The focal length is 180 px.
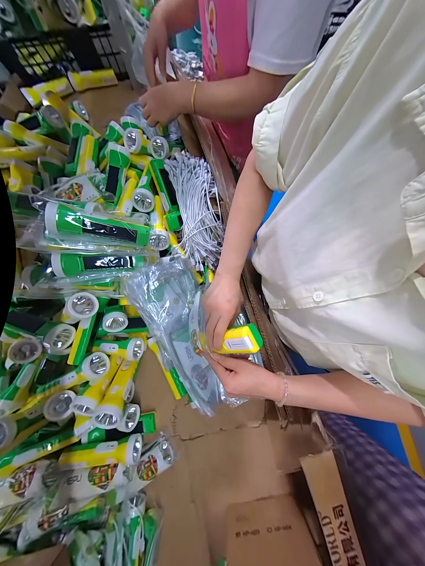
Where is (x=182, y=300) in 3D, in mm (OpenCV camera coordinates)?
(-77, 45, 454)

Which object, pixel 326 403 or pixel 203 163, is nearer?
pixel 326 403

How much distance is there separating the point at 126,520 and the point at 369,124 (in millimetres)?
757

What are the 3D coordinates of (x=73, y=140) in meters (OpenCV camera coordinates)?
(-0.387, -0.397, 0.502)

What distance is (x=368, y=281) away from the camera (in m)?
0.173

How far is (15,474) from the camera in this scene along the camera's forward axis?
37.7cm

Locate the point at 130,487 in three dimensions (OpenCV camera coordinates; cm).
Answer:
(-18.9, 47.0, 41.2)

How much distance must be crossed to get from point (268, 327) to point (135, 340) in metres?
0.320

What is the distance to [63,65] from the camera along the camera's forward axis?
0.631 metres

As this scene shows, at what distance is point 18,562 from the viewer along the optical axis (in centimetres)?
35.4

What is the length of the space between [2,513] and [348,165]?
2.758ft

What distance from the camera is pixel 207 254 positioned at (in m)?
0.481

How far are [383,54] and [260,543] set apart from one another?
71.2cm

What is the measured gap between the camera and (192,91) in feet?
1.371

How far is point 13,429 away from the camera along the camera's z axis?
33.4 centimetres

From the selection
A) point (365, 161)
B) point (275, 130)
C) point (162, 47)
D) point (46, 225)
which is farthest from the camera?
point (162, 47)

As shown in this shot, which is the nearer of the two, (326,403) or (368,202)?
(368,202)

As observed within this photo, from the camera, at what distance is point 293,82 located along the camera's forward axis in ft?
0.743

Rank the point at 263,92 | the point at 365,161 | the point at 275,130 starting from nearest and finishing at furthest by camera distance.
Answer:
the point at 365,161 < the point at 275,130 < the point at 263,92

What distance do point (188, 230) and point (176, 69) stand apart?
0.524 metres

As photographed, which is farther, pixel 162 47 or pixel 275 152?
pixel 162 47

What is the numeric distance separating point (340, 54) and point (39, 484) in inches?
30.81

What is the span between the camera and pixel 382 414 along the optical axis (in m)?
0.255
